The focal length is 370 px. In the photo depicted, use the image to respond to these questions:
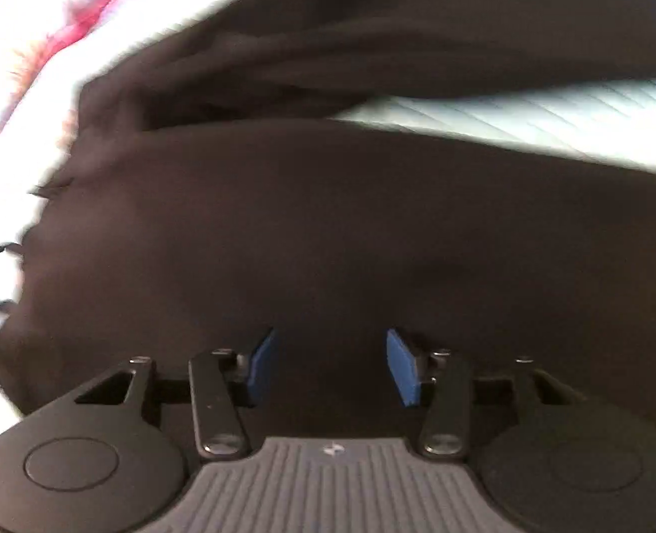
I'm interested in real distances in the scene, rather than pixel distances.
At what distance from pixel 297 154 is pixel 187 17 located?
0.464 metres

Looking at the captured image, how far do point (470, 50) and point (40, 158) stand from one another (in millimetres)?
666

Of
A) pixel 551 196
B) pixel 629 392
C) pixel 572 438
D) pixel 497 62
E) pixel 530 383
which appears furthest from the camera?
pixel 497 62

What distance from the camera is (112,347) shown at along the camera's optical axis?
6.65 inches

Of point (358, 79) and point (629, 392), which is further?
point (358, 79)

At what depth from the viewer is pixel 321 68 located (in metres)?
0.222

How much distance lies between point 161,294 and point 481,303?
0.146 metres

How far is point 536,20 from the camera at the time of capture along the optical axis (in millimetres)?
180

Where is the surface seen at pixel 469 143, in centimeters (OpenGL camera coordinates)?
(6.6, 5.7, -15.7)

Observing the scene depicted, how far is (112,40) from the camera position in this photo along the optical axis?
60.6cm

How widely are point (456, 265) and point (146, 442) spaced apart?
123 mm

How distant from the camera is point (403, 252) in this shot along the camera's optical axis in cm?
14.8

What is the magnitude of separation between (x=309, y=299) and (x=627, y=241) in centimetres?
13.9

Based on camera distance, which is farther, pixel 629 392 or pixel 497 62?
pixel 497 62

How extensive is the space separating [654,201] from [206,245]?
21.2 centimetres

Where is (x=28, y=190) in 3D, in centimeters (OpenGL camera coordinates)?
(-49.1, 11.7, -45.6)

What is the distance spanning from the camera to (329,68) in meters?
0.220

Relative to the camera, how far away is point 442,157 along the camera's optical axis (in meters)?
0.157

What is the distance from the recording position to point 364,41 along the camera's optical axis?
212mm

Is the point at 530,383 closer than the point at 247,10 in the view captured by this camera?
Yes

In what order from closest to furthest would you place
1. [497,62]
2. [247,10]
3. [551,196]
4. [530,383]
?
[530,383] → [551,196] → [497,62] → [247,10]

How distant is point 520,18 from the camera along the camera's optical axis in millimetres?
185

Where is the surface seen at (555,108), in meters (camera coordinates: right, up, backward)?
(0.125, 0.086, -0.164)
